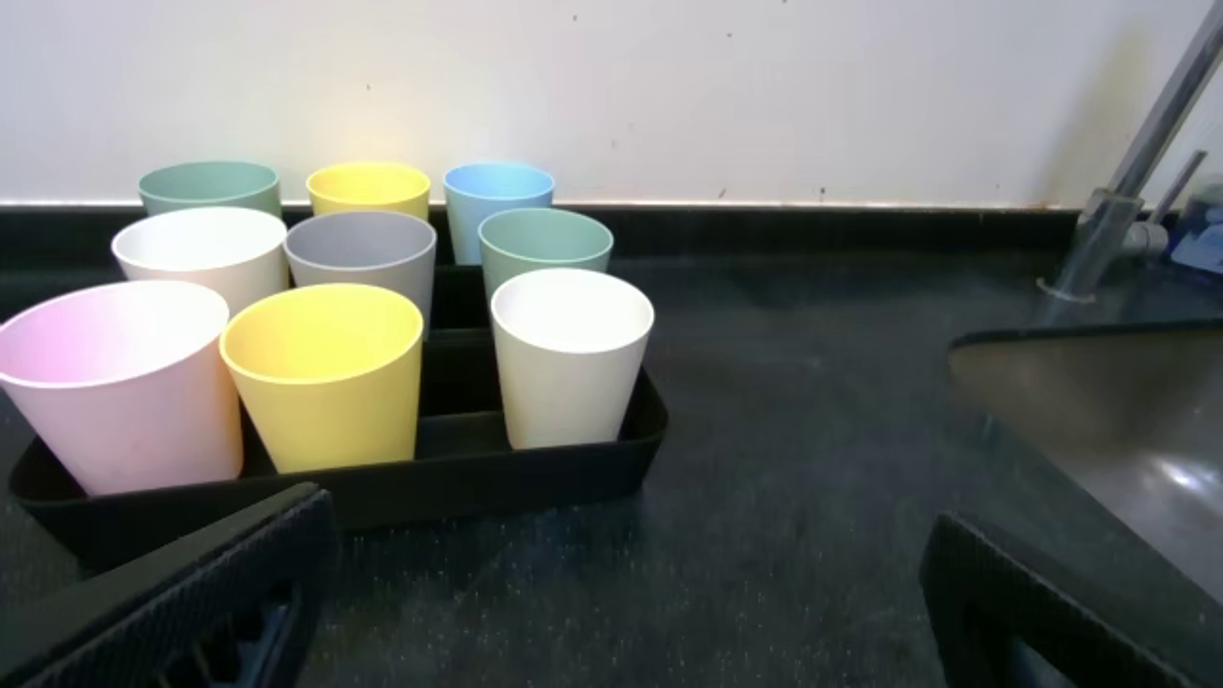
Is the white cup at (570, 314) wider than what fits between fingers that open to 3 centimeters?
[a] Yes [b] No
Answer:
a
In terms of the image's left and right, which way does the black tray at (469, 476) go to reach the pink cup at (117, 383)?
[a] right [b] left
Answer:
b
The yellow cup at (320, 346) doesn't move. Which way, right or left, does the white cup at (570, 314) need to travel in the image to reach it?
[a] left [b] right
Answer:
a
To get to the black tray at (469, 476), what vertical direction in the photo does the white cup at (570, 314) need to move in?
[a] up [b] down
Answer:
b
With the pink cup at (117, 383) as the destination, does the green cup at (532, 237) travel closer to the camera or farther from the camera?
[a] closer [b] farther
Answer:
a
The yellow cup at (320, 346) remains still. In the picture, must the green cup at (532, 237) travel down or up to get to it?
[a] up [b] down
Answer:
b
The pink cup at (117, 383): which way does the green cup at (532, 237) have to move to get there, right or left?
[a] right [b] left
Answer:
b
